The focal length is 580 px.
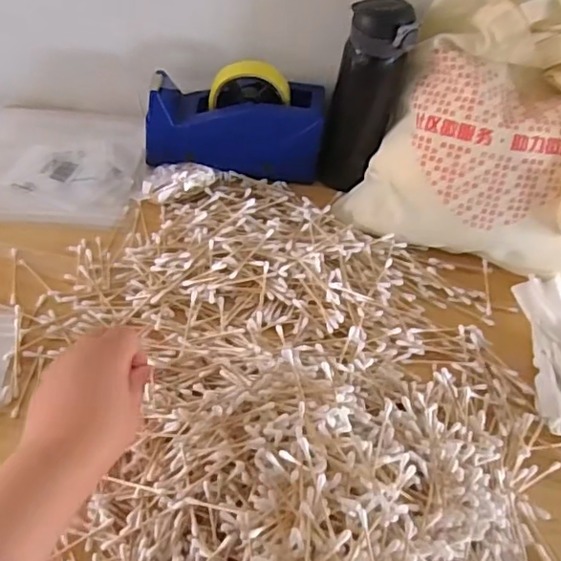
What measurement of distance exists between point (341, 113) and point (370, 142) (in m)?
0.048

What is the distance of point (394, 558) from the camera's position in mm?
394

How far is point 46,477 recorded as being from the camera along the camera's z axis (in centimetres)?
32.6

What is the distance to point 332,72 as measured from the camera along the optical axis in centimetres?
64.7

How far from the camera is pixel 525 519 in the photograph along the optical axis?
1.606 feet

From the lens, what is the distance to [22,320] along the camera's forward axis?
54.4 centimetres

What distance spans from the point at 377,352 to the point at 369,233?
14.3 cm

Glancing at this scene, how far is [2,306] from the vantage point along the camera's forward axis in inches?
21.82

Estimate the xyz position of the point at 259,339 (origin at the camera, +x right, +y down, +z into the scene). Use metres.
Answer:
(-0.020, 0.056, 0.548)

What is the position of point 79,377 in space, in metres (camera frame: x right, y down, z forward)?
(-0.129, 0.062, 0.366)

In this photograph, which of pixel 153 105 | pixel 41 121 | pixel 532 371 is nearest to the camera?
pixel 532 371

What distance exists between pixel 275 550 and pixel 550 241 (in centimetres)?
41.3

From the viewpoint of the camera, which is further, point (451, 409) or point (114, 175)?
point (114, 175)

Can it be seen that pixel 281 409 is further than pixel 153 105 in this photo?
No

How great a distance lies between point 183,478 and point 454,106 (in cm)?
42.2

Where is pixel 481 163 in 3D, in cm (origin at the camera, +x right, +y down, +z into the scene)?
(19.2, -11.2, 57.5)

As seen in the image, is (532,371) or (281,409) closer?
(281,409)

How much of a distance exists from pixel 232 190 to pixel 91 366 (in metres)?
0.341

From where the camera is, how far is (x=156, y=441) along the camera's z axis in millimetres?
477

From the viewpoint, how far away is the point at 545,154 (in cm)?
57.0

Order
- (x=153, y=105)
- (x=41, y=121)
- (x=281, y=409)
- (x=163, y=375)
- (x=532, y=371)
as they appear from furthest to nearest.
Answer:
1. (x=41, y=121)
2. (x=153, y=105)
3. (x=532, y=371)
4. (x=163, y=375)
5. (x=281, y=409)

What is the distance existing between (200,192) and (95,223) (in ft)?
0.396

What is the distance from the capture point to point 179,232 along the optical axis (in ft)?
2.027
